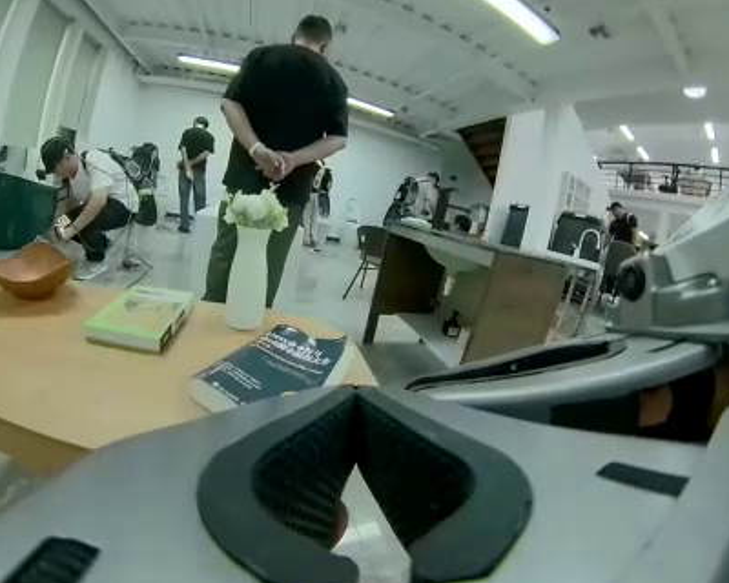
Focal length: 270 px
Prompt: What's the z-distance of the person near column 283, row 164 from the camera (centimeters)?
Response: 93.1 cm

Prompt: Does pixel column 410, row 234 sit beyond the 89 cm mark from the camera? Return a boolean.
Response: True

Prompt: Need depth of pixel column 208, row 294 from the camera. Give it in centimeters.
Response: 116.8 cm

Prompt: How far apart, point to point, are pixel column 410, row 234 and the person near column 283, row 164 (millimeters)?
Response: 644 mm

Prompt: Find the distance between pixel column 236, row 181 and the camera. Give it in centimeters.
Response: 100.0 cm

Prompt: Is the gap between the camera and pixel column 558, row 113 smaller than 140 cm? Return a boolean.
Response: False

